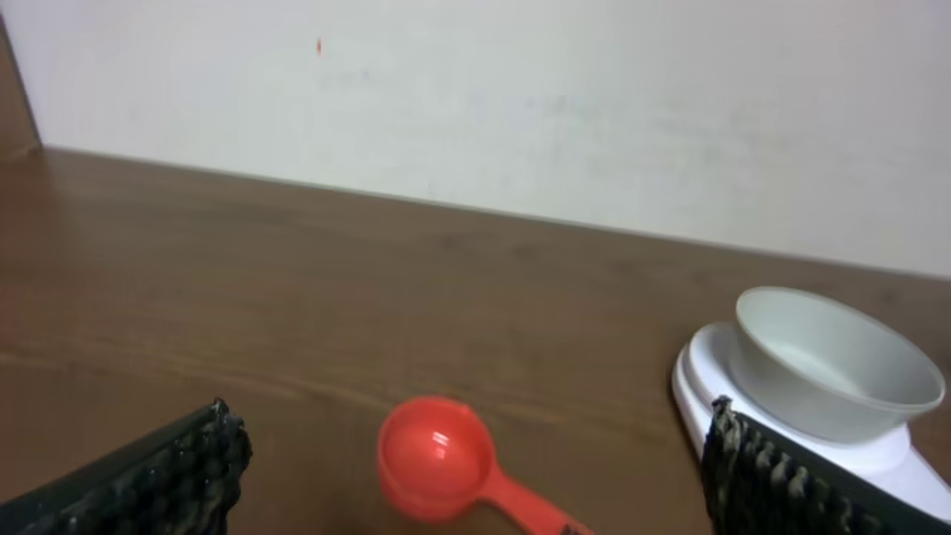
Compared with the jaws, the bowl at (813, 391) is off to the right.
The forward distance from the fingertips along the approach axis to the bowl is 144 mm.
